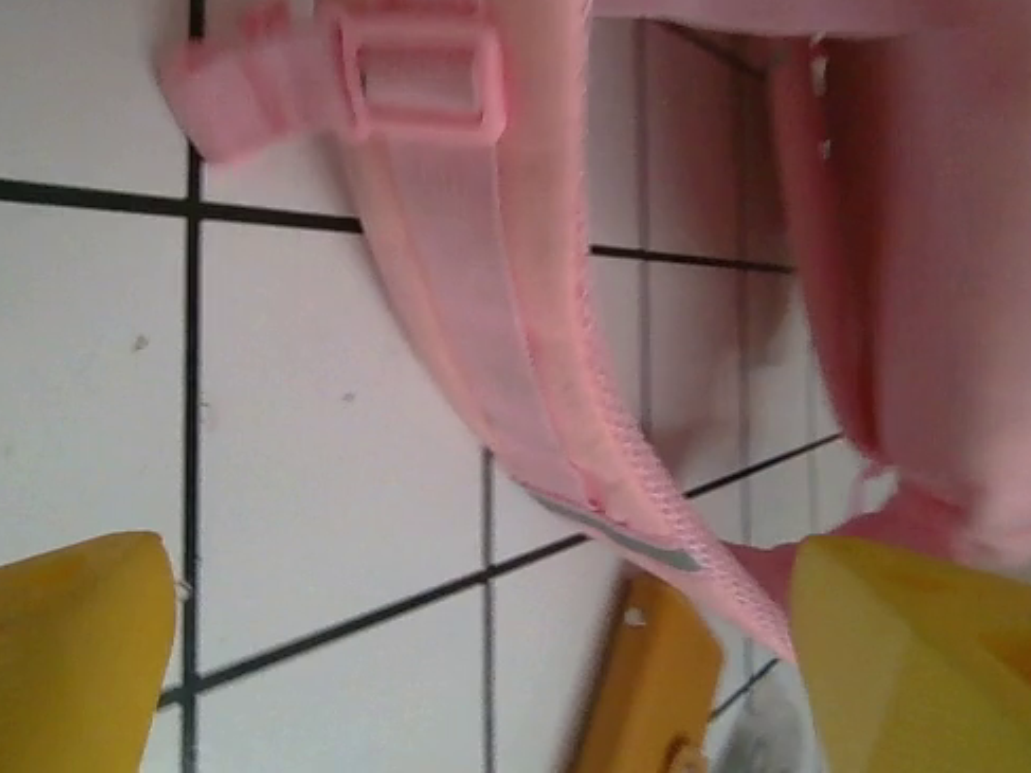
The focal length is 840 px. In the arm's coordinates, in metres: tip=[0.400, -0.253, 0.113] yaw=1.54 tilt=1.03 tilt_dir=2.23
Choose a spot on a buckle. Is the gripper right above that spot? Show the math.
Buckle: pixel (418, 75)
Spot straight below the gripper: (58, 493)
Offset right in the image ~ 0.028 m
Offset up in the image ~ 0.073 m
Image right, in the arm's axes = (cos(yaw), sin(yaw)) = (cos(1.54), sin(1.54)) = (0.031, 1.000)
Image up, in the arm's axes = (-sin(yaw), cos(yaw)) = (-1.000, 0.031)
Move = offset right * image right + offset up * image up = 0.028 * (0.031, 1.000) + 0.073 * (-1.000, 0.031) = (-0.072, 0.030) m
New position = tip + move = (0.400, -0.253) + (-0.072, 0.030) = (0.328, -0.223) m
Distance to move = sqrt((-0.072)**2 + 0.030**2) = 0.078 m
Lined up (within 0.02 m)? 0.078 >= 0.02, so no
